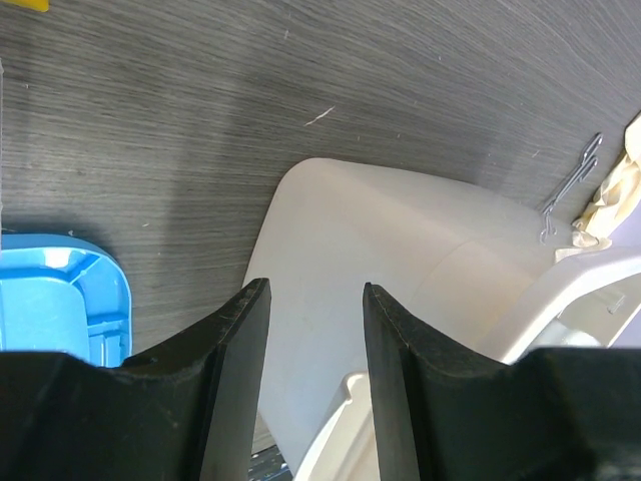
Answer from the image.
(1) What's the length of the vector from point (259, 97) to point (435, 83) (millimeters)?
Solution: Somewhere around 154 mm.
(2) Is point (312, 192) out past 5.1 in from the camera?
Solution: Yes.
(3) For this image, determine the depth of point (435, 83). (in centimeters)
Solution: The depth is 30.6 cm.
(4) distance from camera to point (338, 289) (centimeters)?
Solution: I'd say 21.2 cm.
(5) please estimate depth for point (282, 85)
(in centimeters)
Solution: Depth: 23.0 cm.
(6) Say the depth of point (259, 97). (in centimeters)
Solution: Maybe 22.5 cm.
